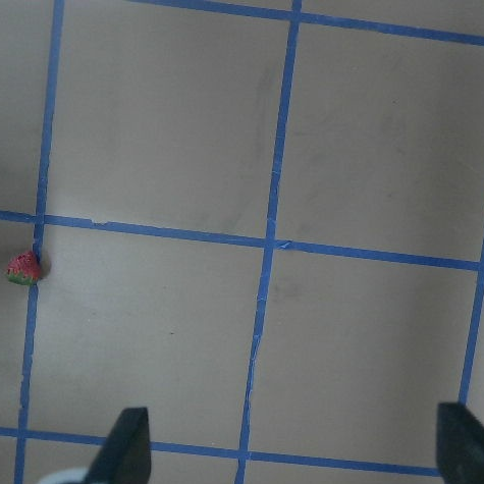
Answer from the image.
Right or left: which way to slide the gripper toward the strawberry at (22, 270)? left
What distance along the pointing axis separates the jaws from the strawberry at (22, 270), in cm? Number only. 31.2
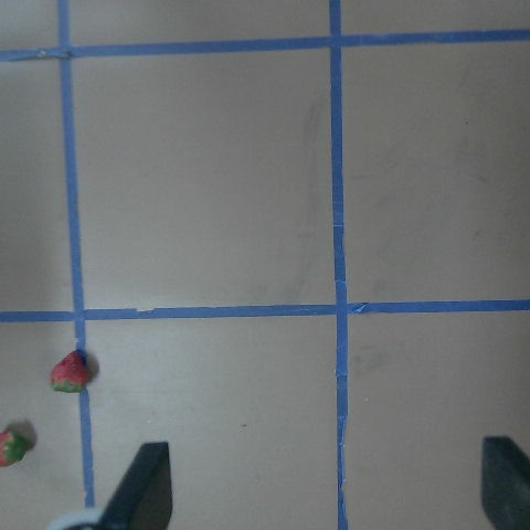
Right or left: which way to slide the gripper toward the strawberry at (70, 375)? left
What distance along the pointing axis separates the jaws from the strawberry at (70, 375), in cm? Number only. 28.4
